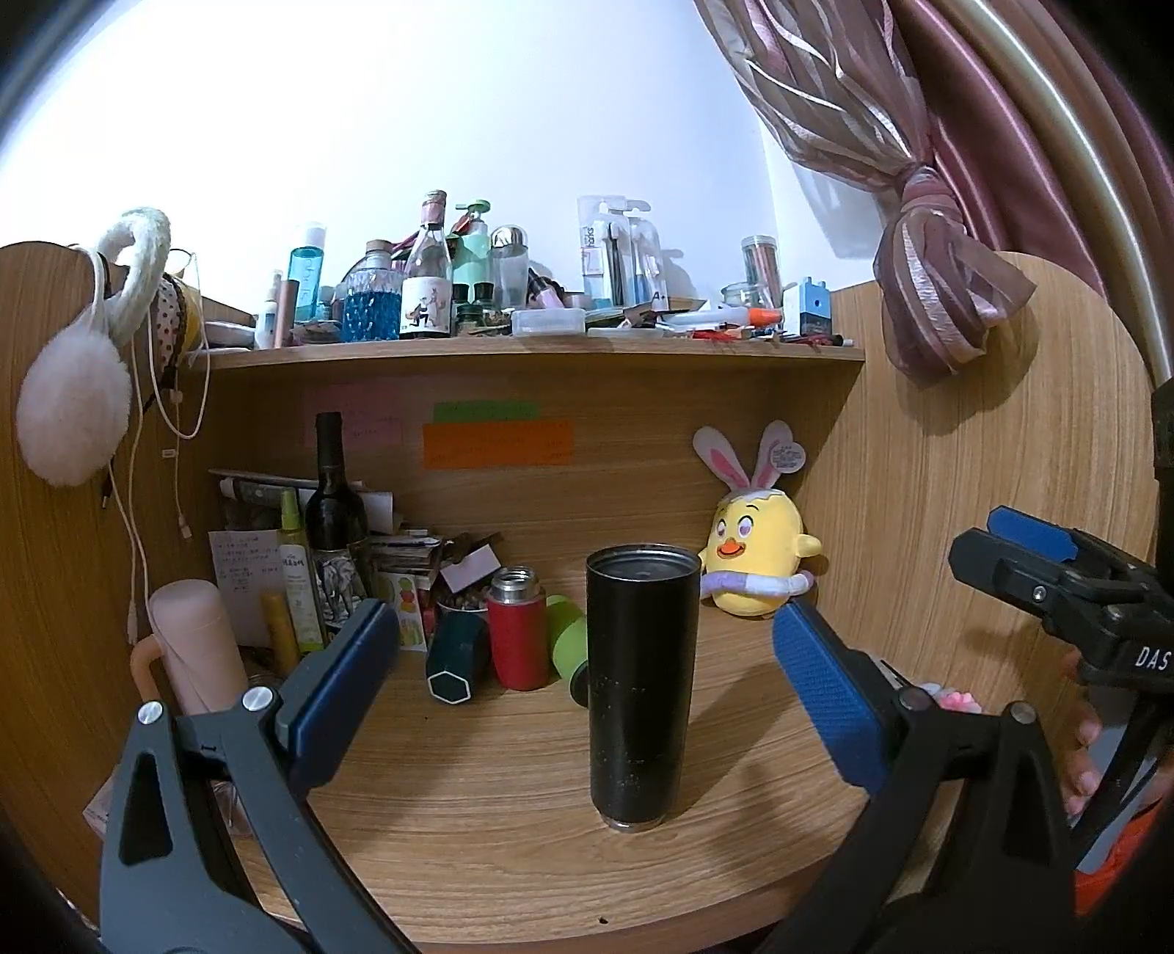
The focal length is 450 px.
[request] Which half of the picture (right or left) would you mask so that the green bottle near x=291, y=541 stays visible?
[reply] right
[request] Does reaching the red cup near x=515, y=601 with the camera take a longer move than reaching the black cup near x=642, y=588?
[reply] yes
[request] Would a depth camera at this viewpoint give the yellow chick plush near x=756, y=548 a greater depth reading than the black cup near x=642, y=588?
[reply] yes
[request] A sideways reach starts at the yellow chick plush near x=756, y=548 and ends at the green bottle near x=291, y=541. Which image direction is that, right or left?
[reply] left
